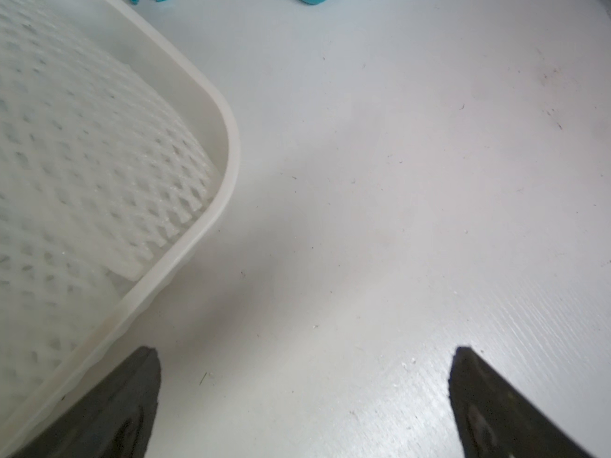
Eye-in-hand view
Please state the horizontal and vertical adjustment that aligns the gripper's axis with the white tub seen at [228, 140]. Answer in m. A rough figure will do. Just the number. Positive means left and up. (+0.04, +0.04)
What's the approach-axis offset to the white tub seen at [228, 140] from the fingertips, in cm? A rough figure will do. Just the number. 8
